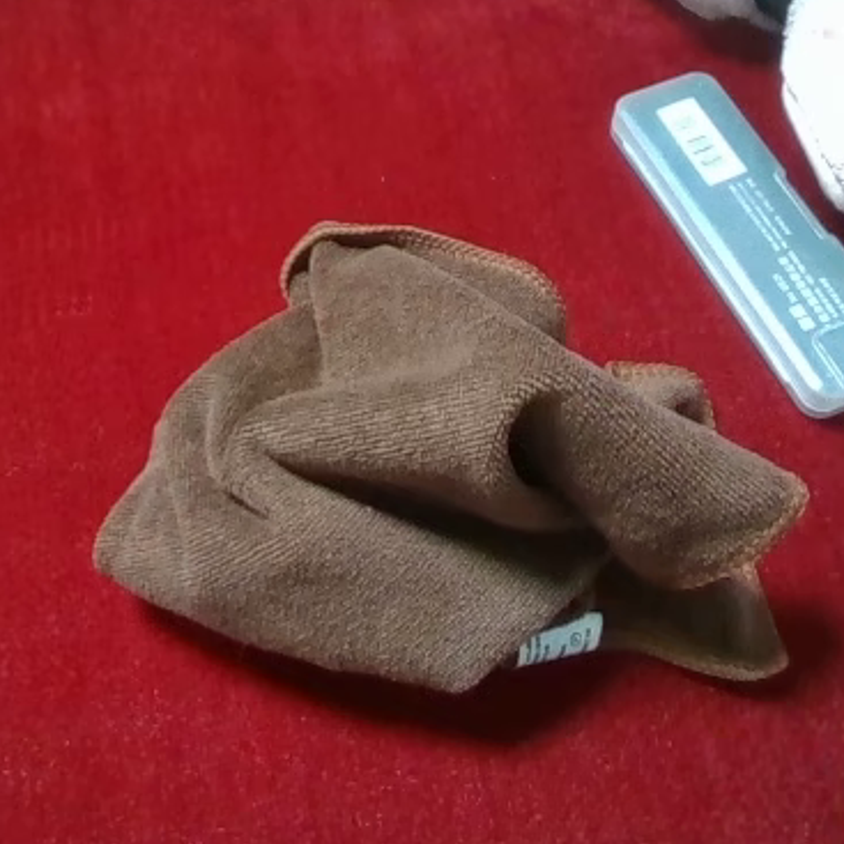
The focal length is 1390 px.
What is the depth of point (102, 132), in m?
0.48
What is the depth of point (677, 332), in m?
0.42
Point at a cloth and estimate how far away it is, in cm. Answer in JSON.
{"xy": [444, 486], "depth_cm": 31.0}
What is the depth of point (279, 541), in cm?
32.2
